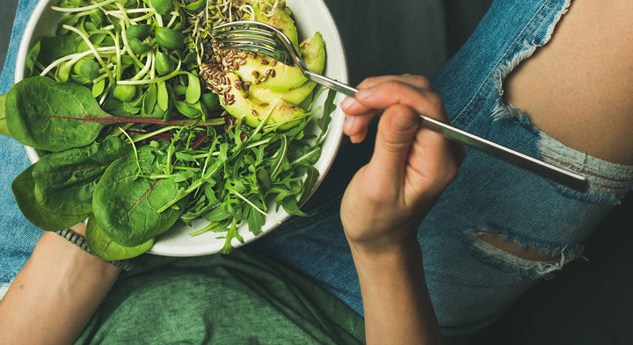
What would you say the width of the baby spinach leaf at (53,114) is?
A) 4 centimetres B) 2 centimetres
A
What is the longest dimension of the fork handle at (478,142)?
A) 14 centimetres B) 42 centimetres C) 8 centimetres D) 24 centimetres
A
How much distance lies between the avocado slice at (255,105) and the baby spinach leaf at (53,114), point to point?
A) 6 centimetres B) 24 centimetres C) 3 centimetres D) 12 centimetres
D
